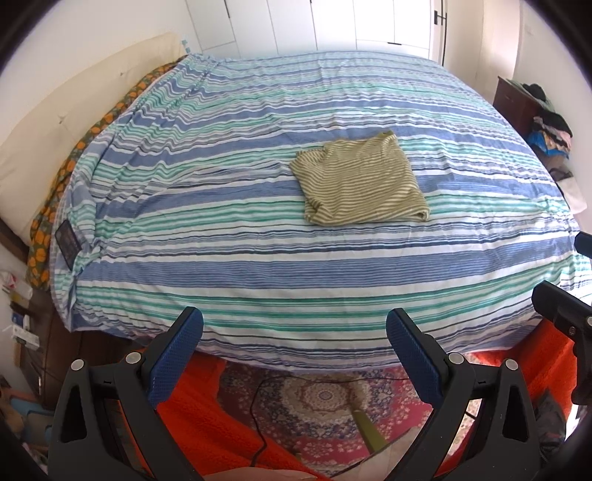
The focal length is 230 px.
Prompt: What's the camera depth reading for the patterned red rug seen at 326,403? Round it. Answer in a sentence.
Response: It's about 60 cm away.

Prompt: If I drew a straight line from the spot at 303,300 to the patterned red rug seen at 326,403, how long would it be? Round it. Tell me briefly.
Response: Close to 52 cm.

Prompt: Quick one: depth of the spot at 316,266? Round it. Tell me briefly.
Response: About 35 cm.

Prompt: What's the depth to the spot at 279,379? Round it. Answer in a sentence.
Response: The camera is 67 cm from the spot at 279,379.

